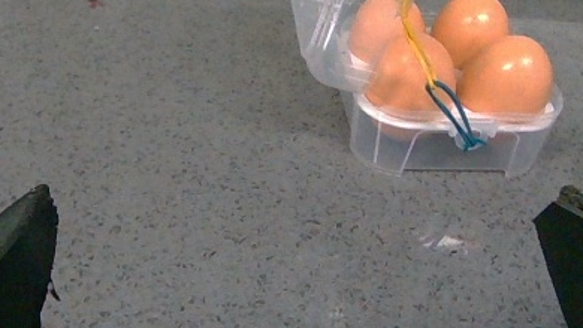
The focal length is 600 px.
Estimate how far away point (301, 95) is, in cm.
33.4
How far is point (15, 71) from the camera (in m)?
0.34
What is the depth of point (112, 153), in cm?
28.4
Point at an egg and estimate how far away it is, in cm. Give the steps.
Pixel: (507, 80)
Edge pixels: (462, 74), (553, 74)
Span in the image = 553 − 462 = 91 px
True span ≈ 3.9 cm
Distance from the camera = focal length × true span ÷ span in the image = 600 × 3.9 ÷ 91 = 25.7 cm
